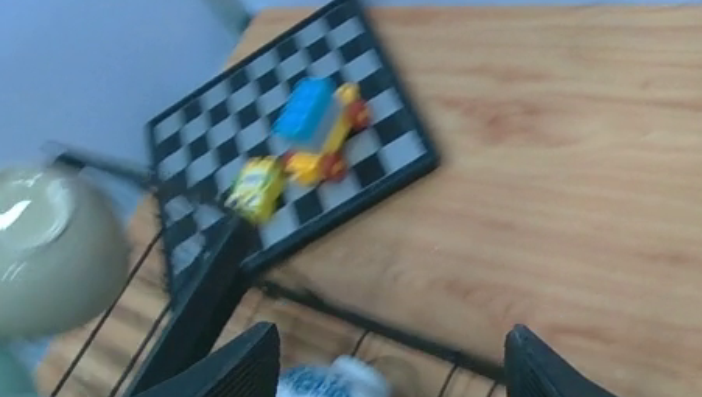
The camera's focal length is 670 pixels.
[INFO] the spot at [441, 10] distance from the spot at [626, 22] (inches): 8.6
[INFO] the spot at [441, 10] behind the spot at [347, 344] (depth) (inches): 7.5
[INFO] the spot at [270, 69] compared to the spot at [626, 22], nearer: spot at [626, 22]
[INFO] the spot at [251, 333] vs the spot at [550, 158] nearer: spot at [251, 333]
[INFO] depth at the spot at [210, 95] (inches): 34.0
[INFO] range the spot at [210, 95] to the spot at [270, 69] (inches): 3.4
